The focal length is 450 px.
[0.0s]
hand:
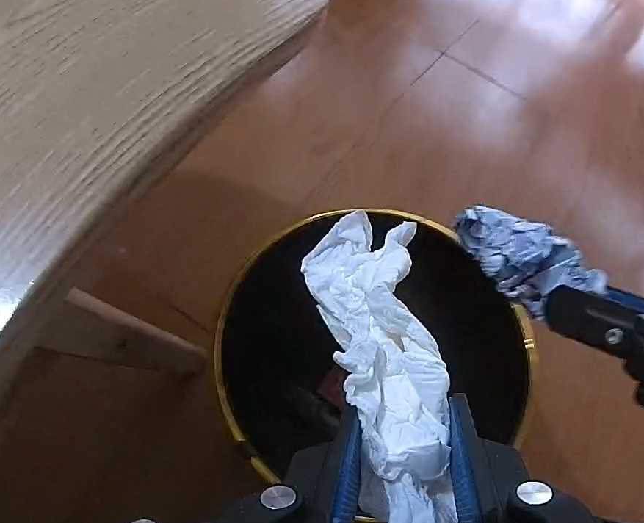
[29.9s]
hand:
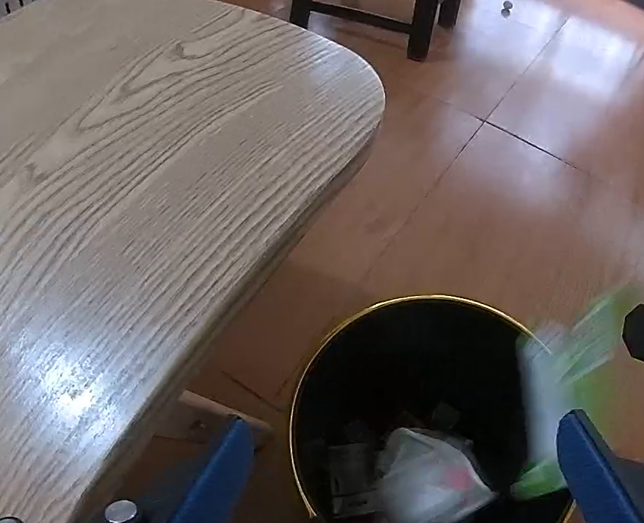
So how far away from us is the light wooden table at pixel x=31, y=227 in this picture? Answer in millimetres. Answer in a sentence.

As far as I can tell, the light wooden table at pixel x=31, y=227 is 182 mm from the camera.

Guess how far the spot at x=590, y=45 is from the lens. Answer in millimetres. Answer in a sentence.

Measured from the camera, the spot at x=590, y=45 is 1439 mm away.

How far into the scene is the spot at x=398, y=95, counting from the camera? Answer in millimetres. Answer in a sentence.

Relative to the camera, the spot at x=398, y=95 sits at a depth of 1033 mm.

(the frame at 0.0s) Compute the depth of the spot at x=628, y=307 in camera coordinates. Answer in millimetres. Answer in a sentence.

Measured from the camera, the spot at x=628, y=307 is 121 mm away.

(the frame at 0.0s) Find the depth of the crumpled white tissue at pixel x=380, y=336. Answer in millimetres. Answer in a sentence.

Along the camera's viewing axis, the crumpled white tissue at pixel x=380, y=336 is 127 mm out.

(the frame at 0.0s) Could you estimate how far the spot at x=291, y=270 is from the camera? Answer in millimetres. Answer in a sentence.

Along the camera's viewing axis, the spot at x=291, y=270 is 384 mm out.

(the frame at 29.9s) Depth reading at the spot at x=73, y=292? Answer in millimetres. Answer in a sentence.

Relative to the camera, the spot at x=73, y=292 sits at a depth of 161 mm.

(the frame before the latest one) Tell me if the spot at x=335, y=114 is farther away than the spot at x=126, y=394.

yep

